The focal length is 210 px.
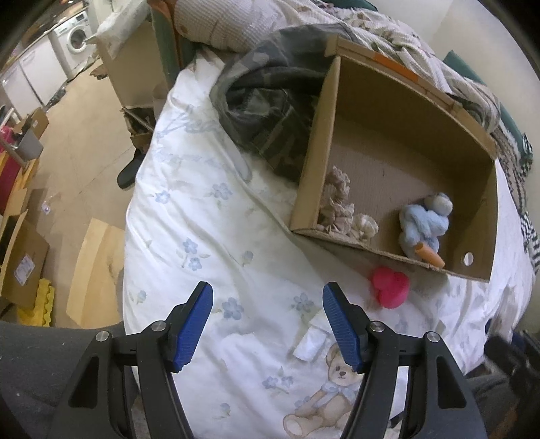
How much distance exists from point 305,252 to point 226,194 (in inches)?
4.23

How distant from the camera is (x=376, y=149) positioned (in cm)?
24.7

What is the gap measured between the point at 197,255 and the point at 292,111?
199 millimetres

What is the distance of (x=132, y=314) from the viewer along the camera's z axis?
174mm

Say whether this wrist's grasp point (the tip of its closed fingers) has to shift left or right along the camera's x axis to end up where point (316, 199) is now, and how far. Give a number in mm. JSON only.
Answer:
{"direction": "right", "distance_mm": 34}

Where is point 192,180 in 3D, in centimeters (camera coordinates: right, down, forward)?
(-8.9, -5.9, 23.0)

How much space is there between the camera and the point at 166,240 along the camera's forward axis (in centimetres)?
20.5

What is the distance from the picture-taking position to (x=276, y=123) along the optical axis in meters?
0.219

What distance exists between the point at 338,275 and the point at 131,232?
242mm

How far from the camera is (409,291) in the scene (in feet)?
0.728

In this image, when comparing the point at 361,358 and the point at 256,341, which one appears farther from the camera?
the point at 256,341

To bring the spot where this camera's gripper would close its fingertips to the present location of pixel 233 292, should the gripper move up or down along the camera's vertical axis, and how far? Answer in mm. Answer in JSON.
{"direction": "down", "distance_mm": 28}

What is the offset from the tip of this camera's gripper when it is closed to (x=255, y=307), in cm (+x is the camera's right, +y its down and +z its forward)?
(-1.2, 4.2, 6.7)

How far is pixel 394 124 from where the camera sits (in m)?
0.217

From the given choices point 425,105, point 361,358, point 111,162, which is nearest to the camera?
point 361,358

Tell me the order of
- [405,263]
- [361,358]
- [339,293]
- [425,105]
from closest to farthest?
[361,358]
[339,293]
[425,105]
[405,263]

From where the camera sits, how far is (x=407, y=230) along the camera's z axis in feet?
0.703

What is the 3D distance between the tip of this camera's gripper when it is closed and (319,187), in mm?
74

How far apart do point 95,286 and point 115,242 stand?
0.160 m

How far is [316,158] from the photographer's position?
0.166 m

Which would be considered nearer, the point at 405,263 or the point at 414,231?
the point at 414,231

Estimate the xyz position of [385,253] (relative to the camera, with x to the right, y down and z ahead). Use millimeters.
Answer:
(90, 18, 141)

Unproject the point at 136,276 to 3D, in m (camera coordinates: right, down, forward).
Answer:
(-0.141, 0.050, 0.188)

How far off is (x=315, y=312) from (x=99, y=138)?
4.187ft

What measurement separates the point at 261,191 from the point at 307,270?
0.102 meters

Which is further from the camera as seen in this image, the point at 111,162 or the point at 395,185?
the point at 111,162

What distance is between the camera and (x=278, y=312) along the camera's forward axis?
19.8cm
